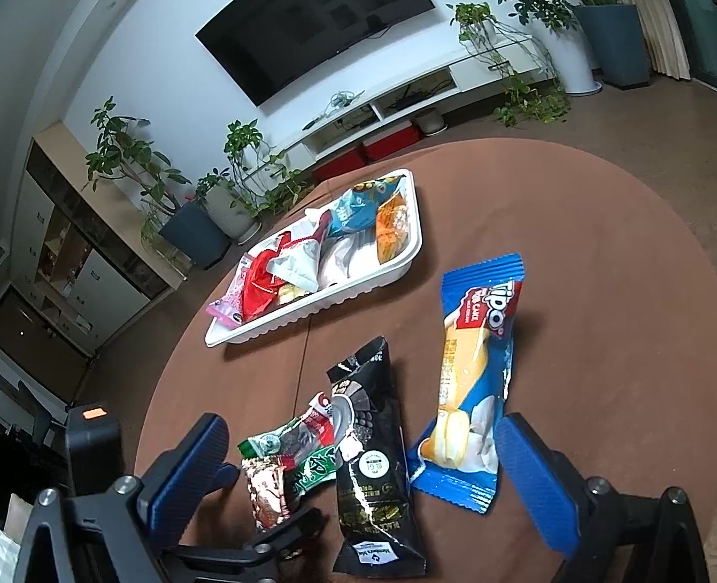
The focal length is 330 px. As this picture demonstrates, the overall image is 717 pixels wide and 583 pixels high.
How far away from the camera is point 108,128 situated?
159.4cm

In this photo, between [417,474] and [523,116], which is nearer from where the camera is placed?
[417,474]

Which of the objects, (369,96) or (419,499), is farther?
(369,96)

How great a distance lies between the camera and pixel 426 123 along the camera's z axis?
1.727m

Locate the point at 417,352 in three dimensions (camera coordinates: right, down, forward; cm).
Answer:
(3.9, 4.0, 21.2)

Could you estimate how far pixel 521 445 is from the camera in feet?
0.273

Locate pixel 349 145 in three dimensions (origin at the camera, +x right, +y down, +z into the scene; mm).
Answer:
(-53, -913, 1912)

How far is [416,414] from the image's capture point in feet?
0.596

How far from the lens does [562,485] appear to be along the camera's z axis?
2.38 inches

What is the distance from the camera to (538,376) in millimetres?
155

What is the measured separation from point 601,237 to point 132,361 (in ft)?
9.474

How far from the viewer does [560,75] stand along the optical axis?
49.18 inches

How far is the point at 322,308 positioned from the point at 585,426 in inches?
9.31

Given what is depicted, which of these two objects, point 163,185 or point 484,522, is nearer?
point 484,522

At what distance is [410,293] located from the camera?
253mm

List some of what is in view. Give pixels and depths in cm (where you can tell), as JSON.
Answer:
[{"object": "blue packet", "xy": [471, 379], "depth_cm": 13.4}, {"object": "wall TV", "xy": [316, 21]}, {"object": "cabinet", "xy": [75, 250]}, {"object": "black packet", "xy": [370, 449], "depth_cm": 15.5}]

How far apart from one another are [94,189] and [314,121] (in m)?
1.675

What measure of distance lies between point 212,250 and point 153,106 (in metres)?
1.240
